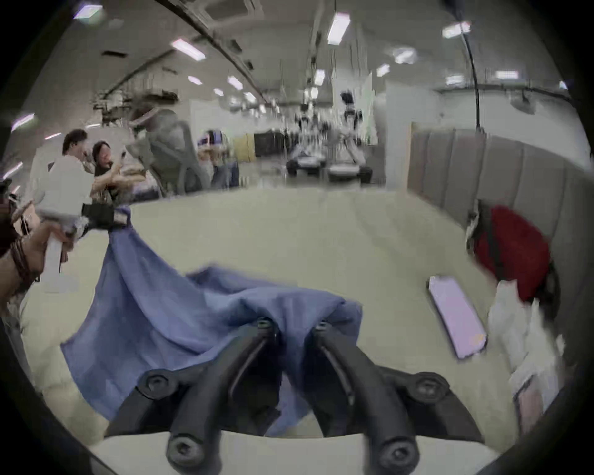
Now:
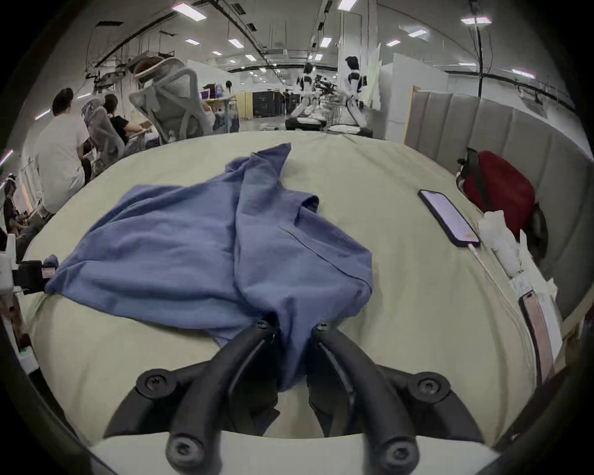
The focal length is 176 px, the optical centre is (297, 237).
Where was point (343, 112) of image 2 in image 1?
[342, 151]
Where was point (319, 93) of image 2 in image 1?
[317, 132]
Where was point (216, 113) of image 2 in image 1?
[214, 164]
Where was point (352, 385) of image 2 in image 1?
on the gripper
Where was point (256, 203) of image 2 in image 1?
hidden
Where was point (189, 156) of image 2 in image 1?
[181, 227]
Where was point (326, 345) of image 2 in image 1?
on the gripper
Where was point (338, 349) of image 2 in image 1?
on the gripper
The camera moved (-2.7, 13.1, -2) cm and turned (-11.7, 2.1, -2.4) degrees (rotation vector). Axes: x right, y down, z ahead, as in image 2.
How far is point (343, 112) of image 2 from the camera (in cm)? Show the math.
Same point in image 1: (342, 151)
Lens distortion: too large to triangulate
Estimated depth ≈ 268.4 cm
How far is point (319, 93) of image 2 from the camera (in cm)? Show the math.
Same point in image 1: (317, 132)
Lens distortion: too large to triangulate
Estimated depth ≈ 252.5 cm
